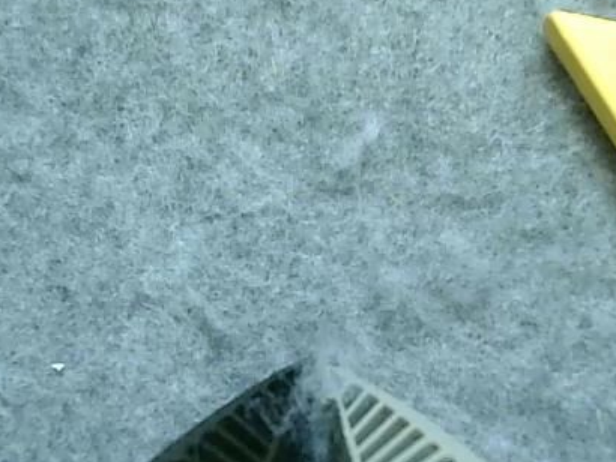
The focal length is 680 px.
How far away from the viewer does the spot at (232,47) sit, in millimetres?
I'd estimate 153 millimetres.
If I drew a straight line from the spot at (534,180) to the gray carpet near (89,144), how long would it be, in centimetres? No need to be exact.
It comes to 10 centimetres.
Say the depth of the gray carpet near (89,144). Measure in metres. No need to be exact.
I'd say 0.16 metres.
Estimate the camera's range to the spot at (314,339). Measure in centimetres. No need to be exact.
I'd say 14 centimetres.
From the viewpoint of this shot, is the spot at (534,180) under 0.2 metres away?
Yes.
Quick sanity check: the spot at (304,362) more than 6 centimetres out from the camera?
Yes.
